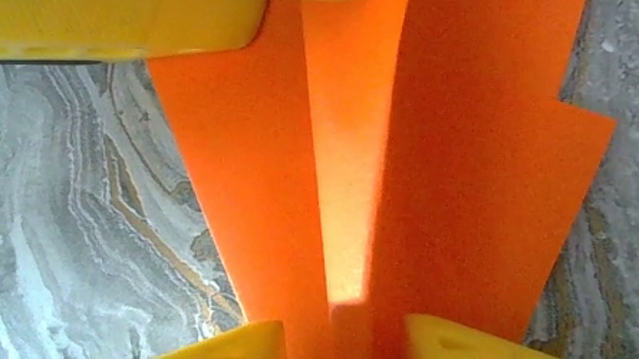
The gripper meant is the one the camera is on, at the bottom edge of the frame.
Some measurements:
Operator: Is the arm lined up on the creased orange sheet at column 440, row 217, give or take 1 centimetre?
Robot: No
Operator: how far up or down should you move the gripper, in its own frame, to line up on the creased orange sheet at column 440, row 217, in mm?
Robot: Go 21 millimetres up.
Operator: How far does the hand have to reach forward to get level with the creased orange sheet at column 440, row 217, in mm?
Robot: Around 7 millimetres to go.
